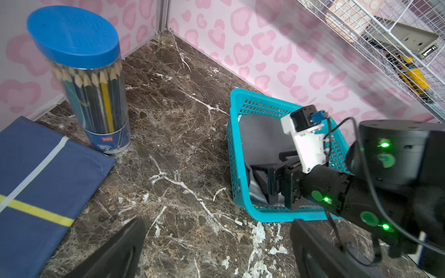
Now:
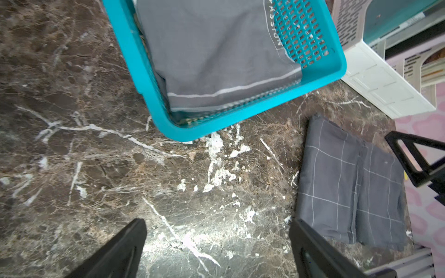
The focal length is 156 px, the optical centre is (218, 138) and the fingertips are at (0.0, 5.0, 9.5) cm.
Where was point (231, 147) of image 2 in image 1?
[271, 243]
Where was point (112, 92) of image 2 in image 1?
[200, 165]
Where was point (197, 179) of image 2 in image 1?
[239, 263]
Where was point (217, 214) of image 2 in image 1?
out of view
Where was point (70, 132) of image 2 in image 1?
[168, 182]
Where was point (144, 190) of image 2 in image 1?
[197, 252]
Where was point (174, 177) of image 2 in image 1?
[222, 251]
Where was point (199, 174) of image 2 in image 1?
[242, 258]
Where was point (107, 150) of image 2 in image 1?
[184, 205]
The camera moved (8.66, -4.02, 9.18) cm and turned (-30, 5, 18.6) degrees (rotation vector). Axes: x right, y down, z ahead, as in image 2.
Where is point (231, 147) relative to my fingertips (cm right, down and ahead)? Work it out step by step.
Match in image 1: (271, 243)
Lens distortion: small
Corrected for the turn = (271, 243) rotated by (30, -5, -18.6) degrees = (263, 133)
Parallax in x = 263 - 231 = 32 px
Pixels from centre = 263 - 218 = 45 px
Depth = (focal length * move right - pixels from centre * move ahead) / parallax = (156 * 8.66 - 45 * 9.18) / 32 = (1350.96 - 413.1) / 32 = 937.86 / 32 = 29.3 cm
Right of the camera = (x - centre x) * depth / focal length = (231 - 218) * 29.3 / 156 = 2.4 cm
Down from the camera = (y - centre y) * depth / focal length = (147 - 138) * 29.3 / 156 = 1.7 cm
Offset = (right, down, depth) - fingertips = (2.4, 1.7, 29.3) - (0.0, 5.0, 9.5) = (2.4, -3.3, 19.8) cm
Between the fingers? no
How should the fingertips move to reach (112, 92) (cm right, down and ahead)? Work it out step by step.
Match in image 1: (200, 165)
Lens distortion: small
Corrected for the turn = (200, 165) rotated by (30, -5, -18.6) degrees = (181, 89)
Parallax in x = 181 - 112 = 69 px
Pixels from centre = 181 - 218 = -37 px
Depth = (focal length * move right - pixels from centre * move ahead) / parallax = (156 * 8.66 - (-37) * 9.18) / 69 = (1350.96 - (-339.66)) / 69 = 1690.62 / 69 = 24.5 cm
Right of the camera ≈ -16.7 cm
Down from the camera ≈ -6.8 cm
Offset = (right, down, depth) - fingertips = (-16.7, -6.8, 24.5) - (0.0, 5.0, 9.5) = (-16.7, -11.8, 15.0) cm
Between the fingers? no
